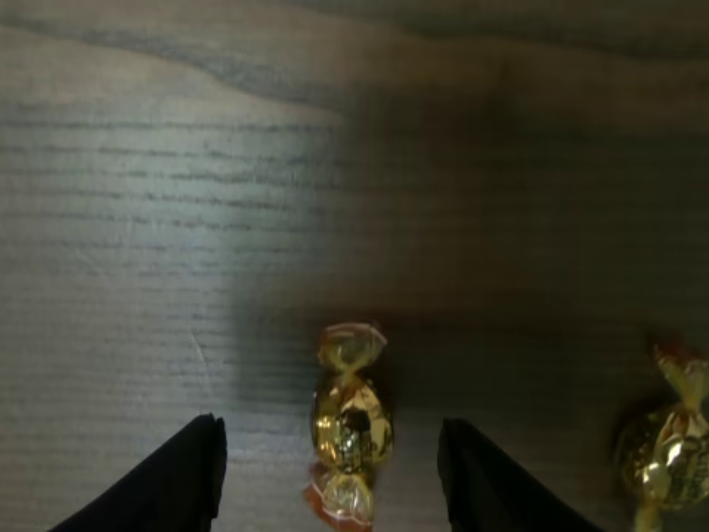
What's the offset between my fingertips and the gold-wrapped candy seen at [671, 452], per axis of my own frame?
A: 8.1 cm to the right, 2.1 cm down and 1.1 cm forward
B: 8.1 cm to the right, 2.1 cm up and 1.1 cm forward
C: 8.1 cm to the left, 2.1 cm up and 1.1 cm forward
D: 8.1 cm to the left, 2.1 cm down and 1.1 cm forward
A: 8.1 cm to the right, 2.1 cm down and 1.1 cm forward
